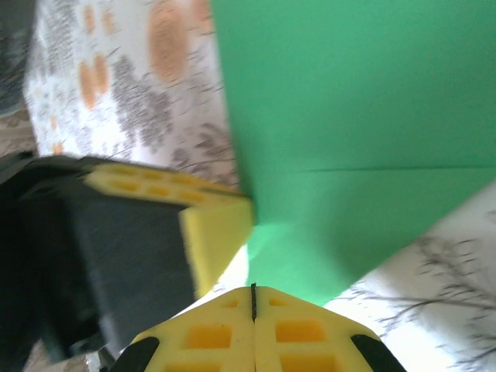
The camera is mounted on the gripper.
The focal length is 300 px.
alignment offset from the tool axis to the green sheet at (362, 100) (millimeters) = right by 31, then up by 57
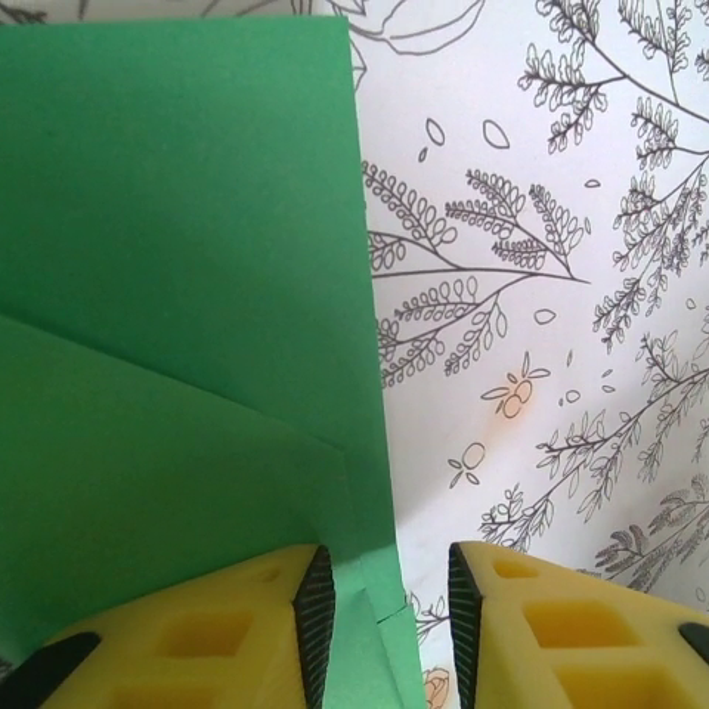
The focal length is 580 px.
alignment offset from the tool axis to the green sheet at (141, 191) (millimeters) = left by 28, then up by 61
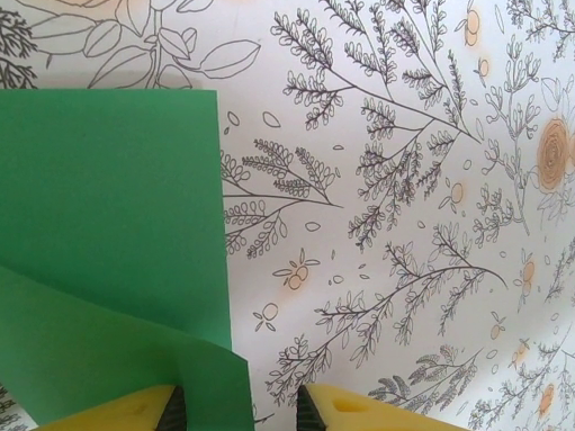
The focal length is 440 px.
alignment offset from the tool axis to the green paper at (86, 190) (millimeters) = left by 33, then up by 41
